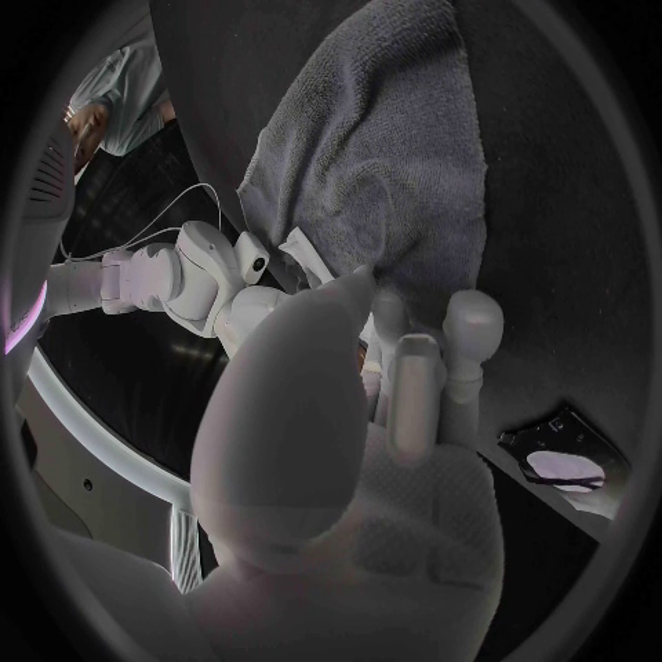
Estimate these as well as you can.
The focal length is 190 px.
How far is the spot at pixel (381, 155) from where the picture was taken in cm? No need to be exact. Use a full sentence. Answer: The estimated depth of the spot at pixel (381, 155) from the camera is 7 cm.
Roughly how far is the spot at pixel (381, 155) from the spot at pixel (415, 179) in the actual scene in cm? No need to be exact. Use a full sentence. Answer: As the crow flies, the spot at pixel (381, 155) to the spot at pixel (415, 179) is 2 cm.
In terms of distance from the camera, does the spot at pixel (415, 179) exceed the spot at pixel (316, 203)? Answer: no
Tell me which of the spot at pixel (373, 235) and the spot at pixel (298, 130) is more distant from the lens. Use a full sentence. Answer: In this photo, of the spot at pixel (373, 235) and the spot at pixel (298, 130), the more distant one is the spot at pixel (373, 235).
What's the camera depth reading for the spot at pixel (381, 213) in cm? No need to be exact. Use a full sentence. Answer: The camera is separated from the spot at pixel (381, 213) by 9 cm.
